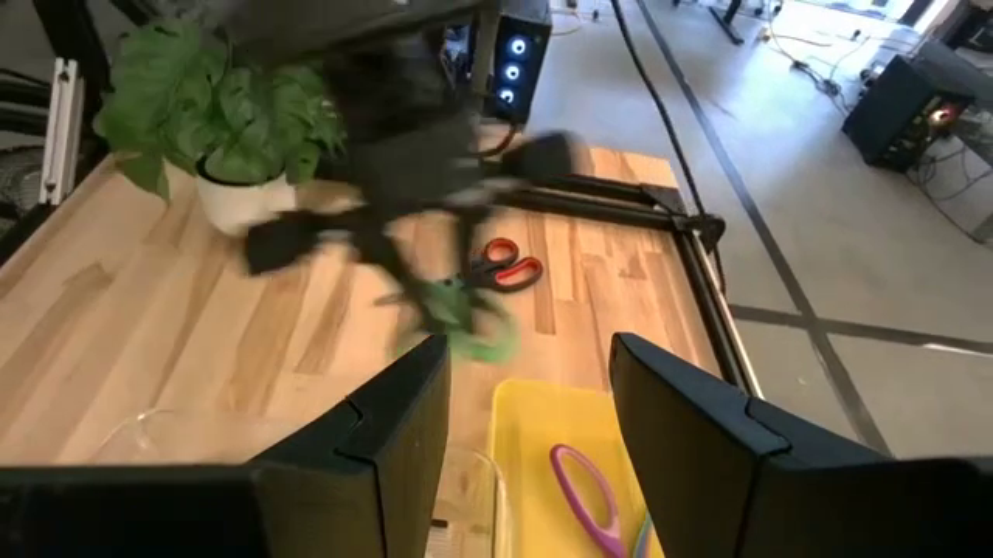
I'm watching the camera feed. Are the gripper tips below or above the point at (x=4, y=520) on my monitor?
above

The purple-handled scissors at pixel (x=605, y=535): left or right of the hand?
right

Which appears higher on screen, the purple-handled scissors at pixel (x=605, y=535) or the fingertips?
the fingertips

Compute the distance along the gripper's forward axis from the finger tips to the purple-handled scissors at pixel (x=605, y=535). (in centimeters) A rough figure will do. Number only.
21

